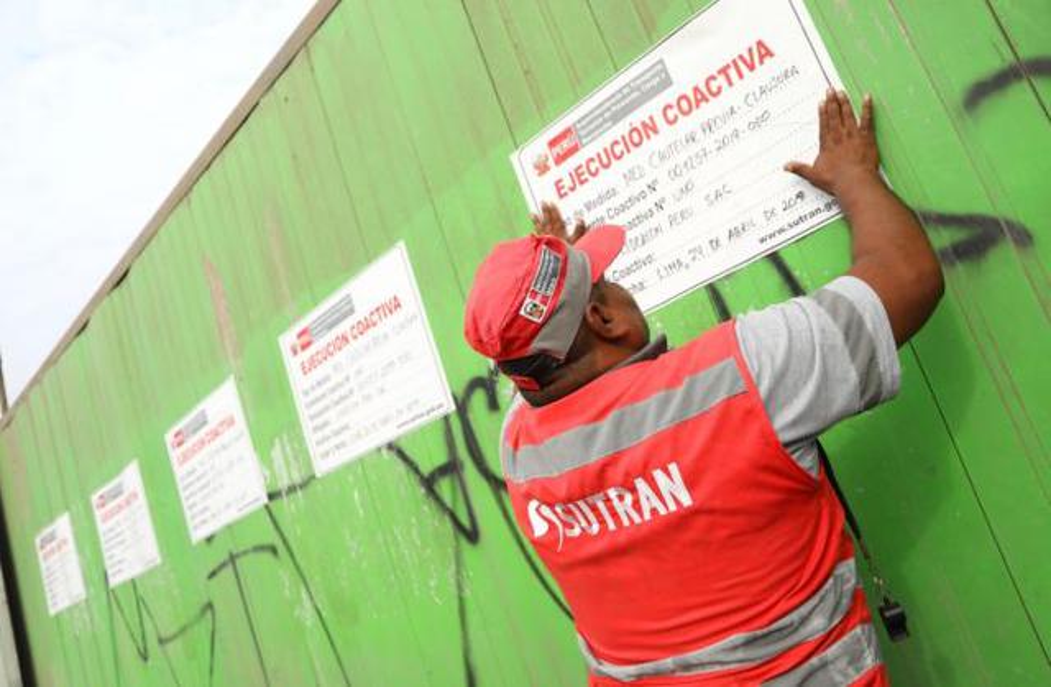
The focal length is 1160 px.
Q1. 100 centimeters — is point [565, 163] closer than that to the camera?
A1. No.

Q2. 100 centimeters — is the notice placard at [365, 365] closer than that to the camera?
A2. No.

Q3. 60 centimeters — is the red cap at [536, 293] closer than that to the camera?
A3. No.

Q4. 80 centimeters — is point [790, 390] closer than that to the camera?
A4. No.

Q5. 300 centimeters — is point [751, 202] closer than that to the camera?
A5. Yes.

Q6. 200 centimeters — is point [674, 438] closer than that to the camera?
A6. Yes.

